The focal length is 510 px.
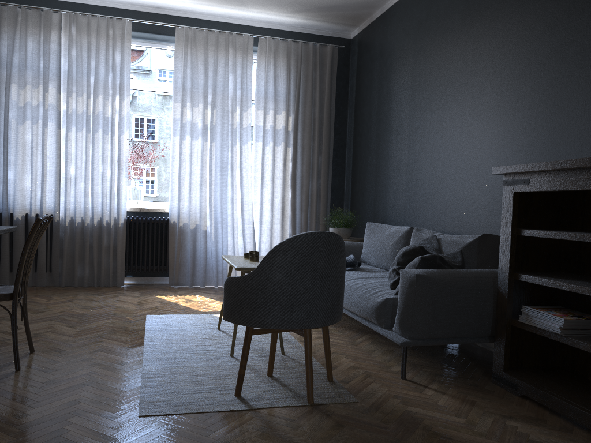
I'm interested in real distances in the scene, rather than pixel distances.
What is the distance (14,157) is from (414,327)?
4.36m

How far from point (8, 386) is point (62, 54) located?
3.81 meters

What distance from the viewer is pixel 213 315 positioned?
418 centimetres

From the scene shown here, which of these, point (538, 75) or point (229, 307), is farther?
point (538, 75)

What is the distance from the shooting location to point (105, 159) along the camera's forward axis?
5.26m

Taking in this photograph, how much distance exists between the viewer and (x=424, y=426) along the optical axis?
2.18m

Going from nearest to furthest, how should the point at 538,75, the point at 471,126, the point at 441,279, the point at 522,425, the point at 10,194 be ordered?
the point at 522,425, the point at 441,279, the point at 538,75, the point at 471,126, the point at 10,194

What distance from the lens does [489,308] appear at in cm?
280

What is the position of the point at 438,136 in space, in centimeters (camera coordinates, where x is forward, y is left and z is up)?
(417, -117, 76)

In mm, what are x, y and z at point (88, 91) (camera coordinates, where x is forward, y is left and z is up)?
(5187, 2103, 1402)

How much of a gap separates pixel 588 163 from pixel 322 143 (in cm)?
392

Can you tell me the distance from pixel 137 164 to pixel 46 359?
3015 mm

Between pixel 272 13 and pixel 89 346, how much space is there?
402cm

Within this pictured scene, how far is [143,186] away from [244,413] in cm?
406

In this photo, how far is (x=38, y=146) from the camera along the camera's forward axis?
5177 millimetres

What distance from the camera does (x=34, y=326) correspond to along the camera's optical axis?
3621mm

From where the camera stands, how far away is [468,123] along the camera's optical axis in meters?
3.77

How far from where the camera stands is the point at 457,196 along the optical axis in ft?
12.8

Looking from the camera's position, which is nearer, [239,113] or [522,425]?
[522,425]

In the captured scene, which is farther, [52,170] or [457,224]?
[52,170]

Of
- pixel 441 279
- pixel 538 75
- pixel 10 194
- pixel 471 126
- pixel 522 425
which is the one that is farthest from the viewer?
pixel 10 194

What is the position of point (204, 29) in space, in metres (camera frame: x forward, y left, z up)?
(5.48, 0.97, 2.14)

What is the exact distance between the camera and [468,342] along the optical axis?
2.83 m
